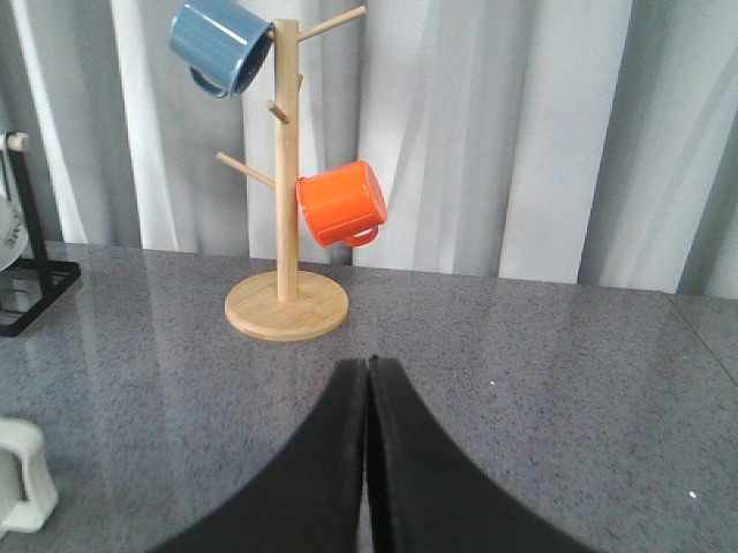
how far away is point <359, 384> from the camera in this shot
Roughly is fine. Around 99 mm.
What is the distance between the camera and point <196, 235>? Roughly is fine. Around 737 mm.
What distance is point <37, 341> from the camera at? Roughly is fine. Around 540 mm.
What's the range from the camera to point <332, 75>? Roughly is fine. Around 629 mm.
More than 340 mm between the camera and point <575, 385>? Yes.
